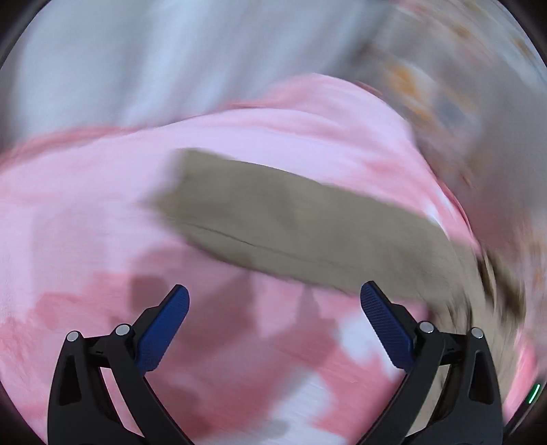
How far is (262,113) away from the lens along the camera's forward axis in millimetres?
361

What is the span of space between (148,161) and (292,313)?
0.23 meters

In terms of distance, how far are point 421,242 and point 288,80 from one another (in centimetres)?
41.8

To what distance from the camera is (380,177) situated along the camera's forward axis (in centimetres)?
37.4

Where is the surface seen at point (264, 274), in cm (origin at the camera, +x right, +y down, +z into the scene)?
(-0.8, 4.7, 18.9)

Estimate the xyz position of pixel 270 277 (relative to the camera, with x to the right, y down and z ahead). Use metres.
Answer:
(-0.002, 0.051, 0.189)

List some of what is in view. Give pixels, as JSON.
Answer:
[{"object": "pink blanket", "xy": [85, 223]}]

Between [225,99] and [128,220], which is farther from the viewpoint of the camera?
[225,99]

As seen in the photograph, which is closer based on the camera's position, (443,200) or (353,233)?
(353,233)

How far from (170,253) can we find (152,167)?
0.11m

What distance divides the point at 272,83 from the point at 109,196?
0.37 meters

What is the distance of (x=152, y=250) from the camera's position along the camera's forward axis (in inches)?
6.48

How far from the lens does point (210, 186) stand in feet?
0.69

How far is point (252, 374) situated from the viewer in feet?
0.43

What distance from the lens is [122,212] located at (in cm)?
16.8

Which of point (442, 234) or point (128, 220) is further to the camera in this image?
point (442, 234)

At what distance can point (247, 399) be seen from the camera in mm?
115

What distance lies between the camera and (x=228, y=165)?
0.761ft
